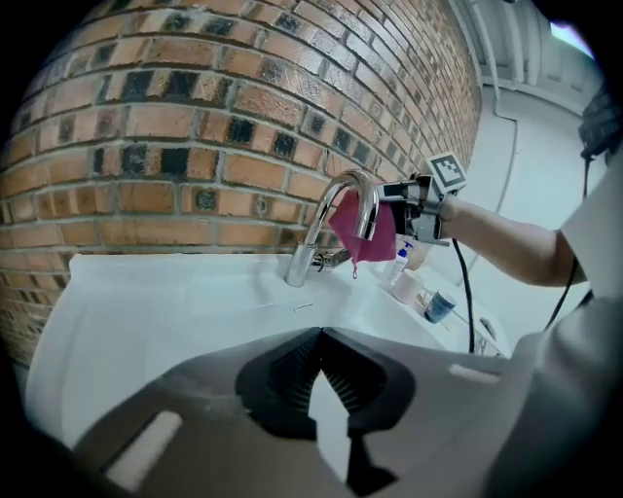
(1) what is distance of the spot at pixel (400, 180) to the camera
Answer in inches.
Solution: 16.9 inches
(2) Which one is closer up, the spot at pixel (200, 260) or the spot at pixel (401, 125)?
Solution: the spot at pixel (200, 260)
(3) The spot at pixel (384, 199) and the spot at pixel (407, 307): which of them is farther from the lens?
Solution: the spot at pixel (407, 307)
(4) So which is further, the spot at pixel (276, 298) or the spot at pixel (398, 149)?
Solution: the spot at pixel (398, 149)
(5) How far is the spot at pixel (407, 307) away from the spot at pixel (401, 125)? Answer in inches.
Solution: 22.3 inches
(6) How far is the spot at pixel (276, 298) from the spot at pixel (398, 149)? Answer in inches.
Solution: 21.4 inches
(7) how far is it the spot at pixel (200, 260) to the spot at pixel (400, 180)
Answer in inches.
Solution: 23.9 inches
